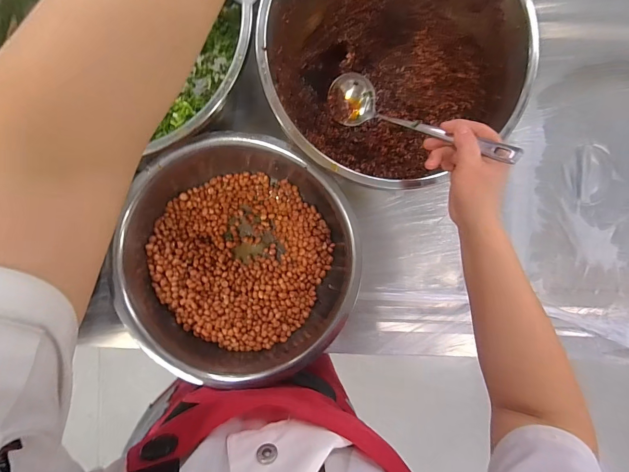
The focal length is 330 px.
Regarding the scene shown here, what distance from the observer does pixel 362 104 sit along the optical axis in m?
0.45

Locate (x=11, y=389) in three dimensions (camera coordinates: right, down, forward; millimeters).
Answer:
(-125, 64, 138)

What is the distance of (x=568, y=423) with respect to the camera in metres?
0.30

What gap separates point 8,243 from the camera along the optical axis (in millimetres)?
156

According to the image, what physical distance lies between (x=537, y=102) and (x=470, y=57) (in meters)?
0.17

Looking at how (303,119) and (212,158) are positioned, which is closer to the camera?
(303,119)

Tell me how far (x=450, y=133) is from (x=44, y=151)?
342 mm

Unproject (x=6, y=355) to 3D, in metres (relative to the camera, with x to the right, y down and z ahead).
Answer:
(-0.128, 0.050, 0.138)

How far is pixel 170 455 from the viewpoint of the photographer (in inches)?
8.60

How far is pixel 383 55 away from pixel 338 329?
433 millimetres

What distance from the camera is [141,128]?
0.21 m

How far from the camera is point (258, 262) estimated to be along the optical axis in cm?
56.7

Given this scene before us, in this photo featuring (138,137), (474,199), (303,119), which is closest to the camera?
(138,137)

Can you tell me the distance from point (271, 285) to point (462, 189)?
334 millimetres

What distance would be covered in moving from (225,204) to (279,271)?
0.477 feet

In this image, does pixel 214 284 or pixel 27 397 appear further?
pixel 214 284

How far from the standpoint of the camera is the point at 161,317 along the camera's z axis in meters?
0.53

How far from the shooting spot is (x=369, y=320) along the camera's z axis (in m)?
0.59

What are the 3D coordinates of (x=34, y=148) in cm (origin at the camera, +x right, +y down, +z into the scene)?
(-13.6, -4.2, 16.2)

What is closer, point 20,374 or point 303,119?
point 20,374

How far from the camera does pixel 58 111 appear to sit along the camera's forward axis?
0.17 m

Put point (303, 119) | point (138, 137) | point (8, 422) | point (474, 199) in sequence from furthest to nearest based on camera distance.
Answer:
point (303, 119), point (474, 199), point (138, 137), point (8, 422)

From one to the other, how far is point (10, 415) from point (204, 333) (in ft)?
1.28
